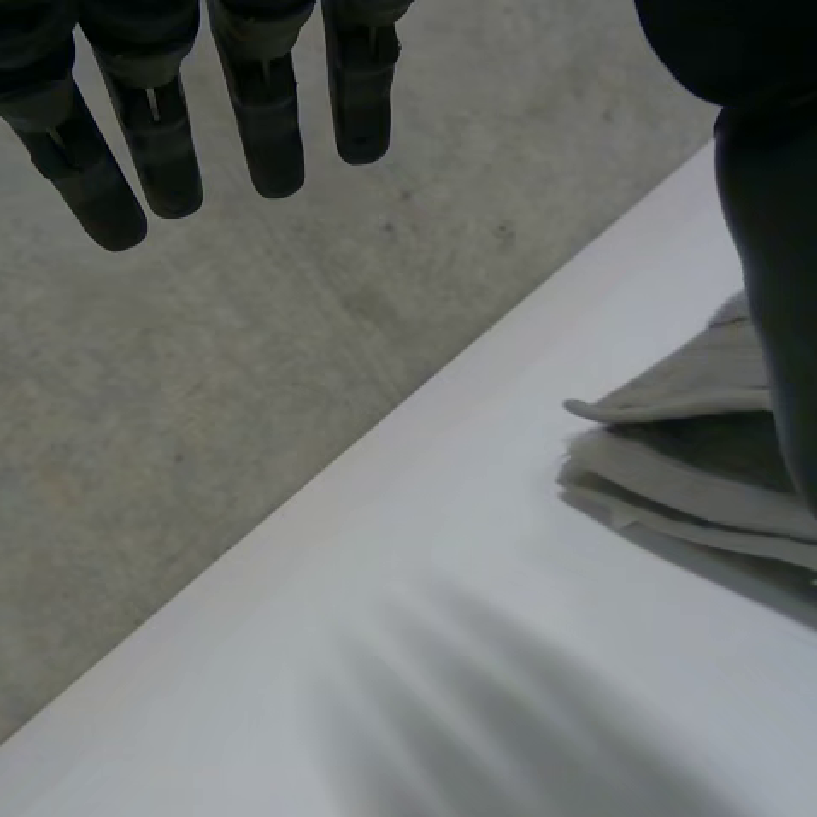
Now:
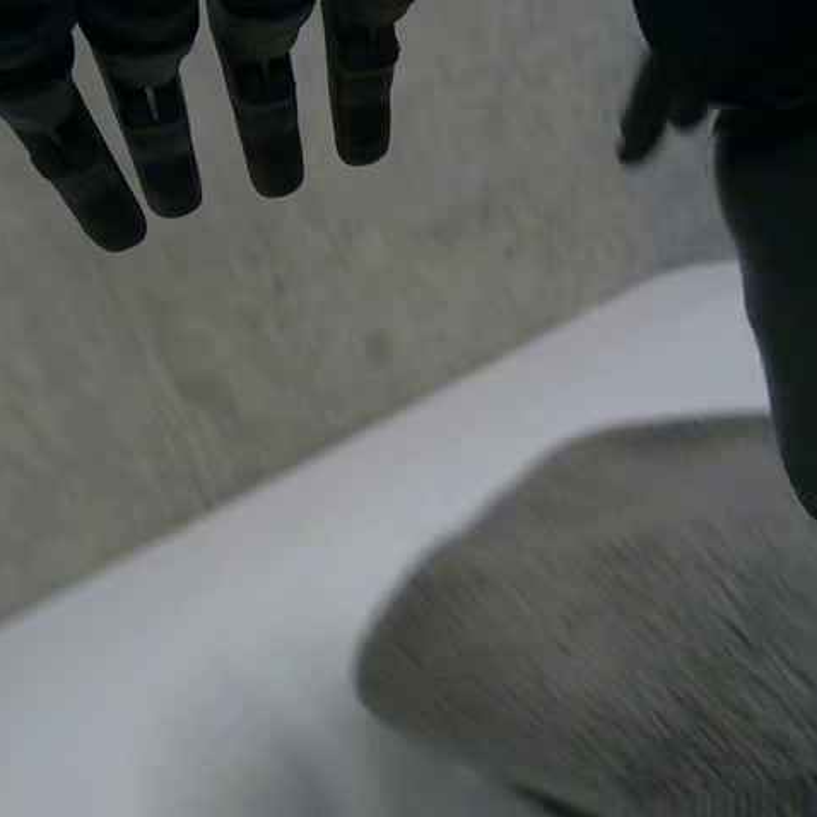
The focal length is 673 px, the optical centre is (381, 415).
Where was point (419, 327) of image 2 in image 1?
[537, 206]
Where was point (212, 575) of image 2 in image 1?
[421, 446]
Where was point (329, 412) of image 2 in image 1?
[474, 302]
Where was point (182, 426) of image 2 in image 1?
[355, 339]
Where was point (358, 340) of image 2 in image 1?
[485, 231]
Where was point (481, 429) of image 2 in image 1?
[622, 279]
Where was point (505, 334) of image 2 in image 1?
[618, 194]
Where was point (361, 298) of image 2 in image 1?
[480, 191]
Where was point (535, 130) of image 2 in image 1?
out of view
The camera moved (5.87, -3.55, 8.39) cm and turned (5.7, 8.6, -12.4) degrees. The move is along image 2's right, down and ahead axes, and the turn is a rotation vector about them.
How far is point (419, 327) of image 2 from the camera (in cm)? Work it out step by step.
Same point in image 1: (537, 206)
Lens distortion: small
Without the rotation = (537, 206) rotated by (-5.7, -8.6, 12.4) degrees = (464, 307)
Disparity in x = 464 − 419 = 45 px
Pixels from centre = 464 − 381 = 83 px
Depth = (focal length × move right − pixels from centre × move ahead) ÷ disparity = (673 × 5.87 − 83 × 8.39) ÷ 45 = (3950.51 − 696.37) ÷ 45 = 3254.14 ÷ 45 = 72.3 cm
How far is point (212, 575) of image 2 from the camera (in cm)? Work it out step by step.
Same point in image 1: (421, 446)
Lens distortion: small
Without the rotation = (421, 446) rotated by (-5.7, -8.6, 12.4) degrees = (305, 510)
Disparity in x = 305 − 212 = 93 px
Pixels from centre = 305 − 381 = -76 px
Depth = (focal length × move right − pixels from centre × move ahead) ÷ disparity = (673 × 5.87 − (-76) × 8.39) ÷ 93 = (3950.51 − (-637.64)) ÷ 93 = 4588.15 ÷ 93 = 49.3 cm
